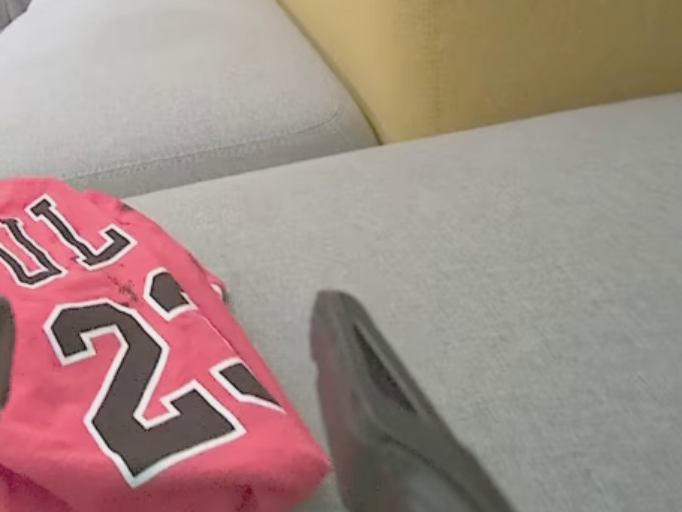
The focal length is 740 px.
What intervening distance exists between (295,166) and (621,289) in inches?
8.21

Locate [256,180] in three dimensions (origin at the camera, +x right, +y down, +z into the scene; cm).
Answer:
(-5.1, -4.7, 46.1)

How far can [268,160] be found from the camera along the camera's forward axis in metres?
0.659

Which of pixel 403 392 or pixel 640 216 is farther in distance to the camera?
pixel 640 216

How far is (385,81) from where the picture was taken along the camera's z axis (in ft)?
2.178

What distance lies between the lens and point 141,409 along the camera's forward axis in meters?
0.231

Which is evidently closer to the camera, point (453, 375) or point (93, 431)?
point (93, 431)

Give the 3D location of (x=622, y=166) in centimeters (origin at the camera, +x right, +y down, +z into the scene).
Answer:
(14.2, -4.8, 42.7)

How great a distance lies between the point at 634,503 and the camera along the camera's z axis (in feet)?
0.824

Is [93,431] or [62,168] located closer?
[93,431]

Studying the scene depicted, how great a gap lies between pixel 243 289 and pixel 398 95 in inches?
13.69

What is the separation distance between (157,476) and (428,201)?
23.8 cm

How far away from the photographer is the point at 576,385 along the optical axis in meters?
0.290

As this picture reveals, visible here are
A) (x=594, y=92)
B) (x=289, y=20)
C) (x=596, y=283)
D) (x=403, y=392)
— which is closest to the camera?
(x=403, y=392)

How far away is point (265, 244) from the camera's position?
389 millimetres

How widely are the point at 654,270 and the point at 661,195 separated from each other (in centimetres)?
6.8

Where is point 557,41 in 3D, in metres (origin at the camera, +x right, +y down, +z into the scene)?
(0.158, -0.162, 0.597)

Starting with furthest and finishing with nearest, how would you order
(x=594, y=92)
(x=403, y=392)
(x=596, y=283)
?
(x=594, y=92) → (x=596, y=283) → (x=403, y=392)

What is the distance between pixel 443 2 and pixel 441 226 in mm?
265

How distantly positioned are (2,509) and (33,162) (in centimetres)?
48.9

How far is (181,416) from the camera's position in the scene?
232mm

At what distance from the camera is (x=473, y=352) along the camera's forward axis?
12.05 inches

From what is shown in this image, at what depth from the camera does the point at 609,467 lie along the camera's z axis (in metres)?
0.262
